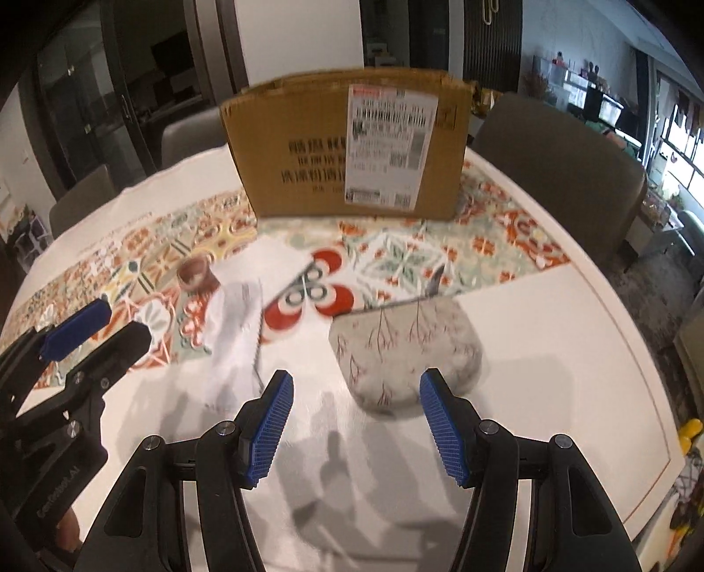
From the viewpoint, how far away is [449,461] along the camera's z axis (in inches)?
2.81

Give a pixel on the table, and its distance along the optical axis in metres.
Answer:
(550, 352), 0.176 metres

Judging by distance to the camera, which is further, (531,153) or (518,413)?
(531,153)

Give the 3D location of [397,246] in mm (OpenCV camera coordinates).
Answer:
(40, -54, 256)

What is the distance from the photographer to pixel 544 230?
0.265 meters

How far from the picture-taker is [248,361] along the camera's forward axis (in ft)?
0.630

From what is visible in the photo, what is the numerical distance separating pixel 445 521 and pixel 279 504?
0.337 ft

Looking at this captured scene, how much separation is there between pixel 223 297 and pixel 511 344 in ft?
0.769

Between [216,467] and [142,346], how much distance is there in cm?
8.3

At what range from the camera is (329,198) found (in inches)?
10.47

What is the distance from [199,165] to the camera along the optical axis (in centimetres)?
47.3

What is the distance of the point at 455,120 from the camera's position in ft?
0.581

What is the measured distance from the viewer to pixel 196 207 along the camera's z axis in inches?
13.68

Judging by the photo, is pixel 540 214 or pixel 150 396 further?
pixel 540 214

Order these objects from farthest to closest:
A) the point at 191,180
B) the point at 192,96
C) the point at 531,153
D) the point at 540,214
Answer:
the point at 192,96 > the point at 191,180 > the point at 531,153 > the point at 540,214

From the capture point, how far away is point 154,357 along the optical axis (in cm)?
19.8

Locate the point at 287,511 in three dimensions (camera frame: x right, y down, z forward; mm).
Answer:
(-42, 129, 128)

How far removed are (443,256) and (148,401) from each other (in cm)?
30.1
